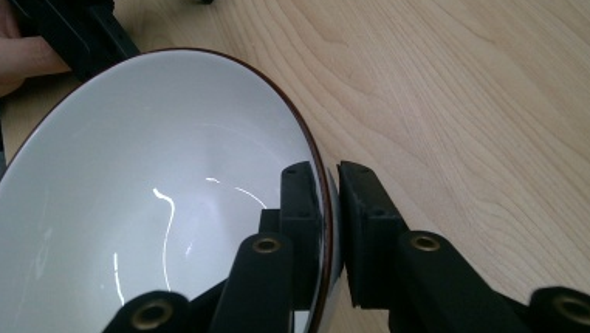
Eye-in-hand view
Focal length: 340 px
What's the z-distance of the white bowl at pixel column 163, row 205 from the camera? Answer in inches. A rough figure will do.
7
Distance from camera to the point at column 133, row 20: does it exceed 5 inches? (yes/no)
Yes.
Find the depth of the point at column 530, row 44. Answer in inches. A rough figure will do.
9
